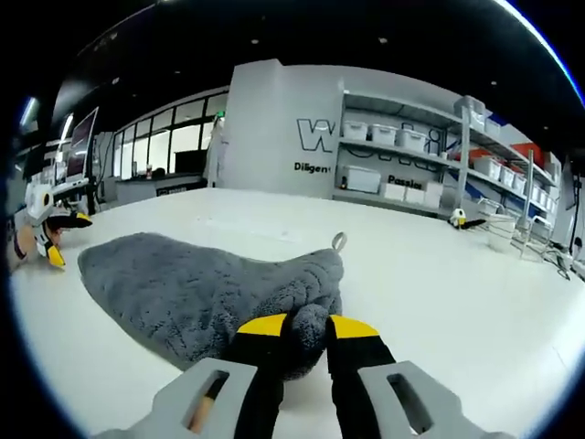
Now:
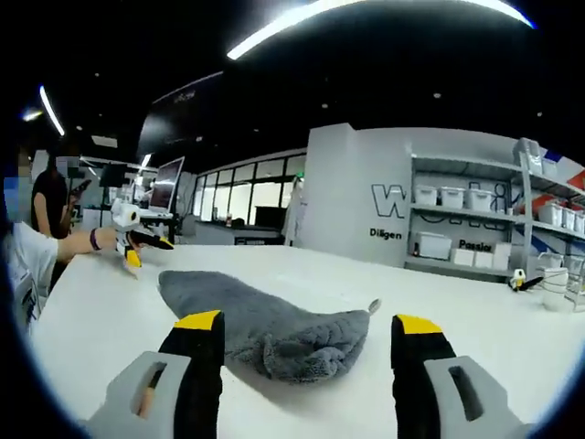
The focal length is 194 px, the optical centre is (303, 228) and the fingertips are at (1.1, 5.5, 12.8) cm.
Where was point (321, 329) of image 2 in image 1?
[295, 287]
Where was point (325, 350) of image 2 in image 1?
[304, 310]
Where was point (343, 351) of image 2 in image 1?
[324, 307]
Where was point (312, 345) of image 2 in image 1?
[289, 314]
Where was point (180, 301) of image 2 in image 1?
[104, 292]
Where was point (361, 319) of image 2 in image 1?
[336, 261]
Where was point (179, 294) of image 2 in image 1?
[102, 281]
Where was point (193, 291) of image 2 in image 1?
[116, 271]
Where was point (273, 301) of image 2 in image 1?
[216, 257]
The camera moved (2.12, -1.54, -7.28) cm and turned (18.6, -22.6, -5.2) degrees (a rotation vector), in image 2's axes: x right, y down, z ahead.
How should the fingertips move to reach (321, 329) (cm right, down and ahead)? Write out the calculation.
Match in image 1: (295, 287)
Lens distortion: too large to triangulate
Depth ≈ 19.2 cm
Right of the camera ≈ 2.0 cm
Down from the camera ≈ 11.2 cm
Offset = (right, down, depth) - fingertips = (2.0, 11.2, 19.2) - (1.1, 5.5, 12.8) = (0.9, 5.7, 6.4) cm
Between the fingers? no
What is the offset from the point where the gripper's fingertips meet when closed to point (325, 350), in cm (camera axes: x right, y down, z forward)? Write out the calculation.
Match in image 1: (304, 310)
Lens distortion: too large to triangulate
Depth ≈ 16.7 cm
Right of the camera ≈ 2.2 cm
Down from the camera ≈ 12.3 cm
Offset = (right, down, depth) - fingertips = (2.2, 12.3, 16.7) - (1.1, 5.5, 12.8) = (1.1, 6.8, 3.9) cm
Between the fingers? no
